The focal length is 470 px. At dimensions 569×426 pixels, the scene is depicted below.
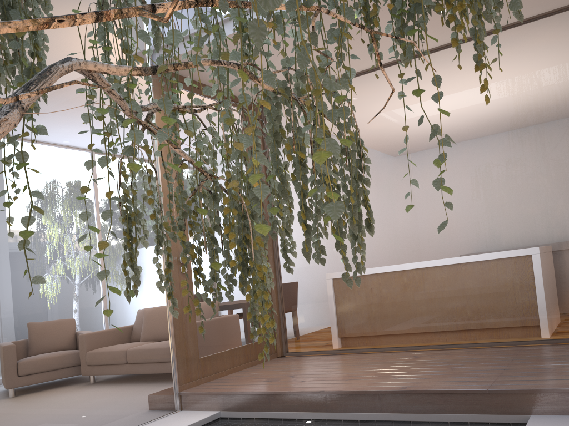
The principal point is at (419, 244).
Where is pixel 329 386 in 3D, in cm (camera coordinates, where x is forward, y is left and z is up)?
(301, 54, -92)

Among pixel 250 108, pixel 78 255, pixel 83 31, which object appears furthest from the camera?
pixel 250 108

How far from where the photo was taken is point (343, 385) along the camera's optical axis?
9.86 feet

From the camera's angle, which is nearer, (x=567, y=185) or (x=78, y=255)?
(x=78, y=255)

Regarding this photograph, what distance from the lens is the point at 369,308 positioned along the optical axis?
4.09 metres

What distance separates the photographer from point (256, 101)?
4.48m

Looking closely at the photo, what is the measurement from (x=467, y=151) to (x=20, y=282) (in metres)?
2.99

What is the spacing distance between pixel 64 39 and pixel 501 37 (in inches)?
117

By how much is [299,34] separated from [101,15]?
78cm

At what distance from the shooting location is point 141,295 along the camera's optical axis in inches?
128

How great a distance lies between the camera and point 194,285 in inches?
144

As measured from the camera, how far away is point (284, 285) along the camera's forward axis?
4452mm

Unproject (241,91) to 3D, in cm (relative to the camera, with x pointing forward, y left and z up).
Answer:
(146, 55, 48)

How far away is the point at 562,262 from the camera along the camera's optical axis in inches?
136

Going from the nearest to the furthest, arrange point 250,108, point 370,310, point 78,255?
point 78,255
point 370,310
point 250,108

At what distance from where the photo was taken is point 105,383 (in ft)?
9.71

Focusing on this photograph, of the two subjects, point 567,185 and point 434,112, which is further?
point 434,112

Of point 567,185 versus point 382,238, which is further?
point 382,238

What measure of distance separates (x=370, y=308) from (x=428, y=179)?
121cm

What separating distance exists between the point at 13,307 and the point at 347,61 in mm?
2798

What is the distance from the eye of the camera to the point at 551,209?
11.4 feet

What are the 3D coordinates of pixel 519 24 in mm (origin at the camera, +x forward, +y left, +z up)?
(3563, -760, 1680)

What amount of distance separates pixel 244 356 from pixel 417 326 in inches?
59.8
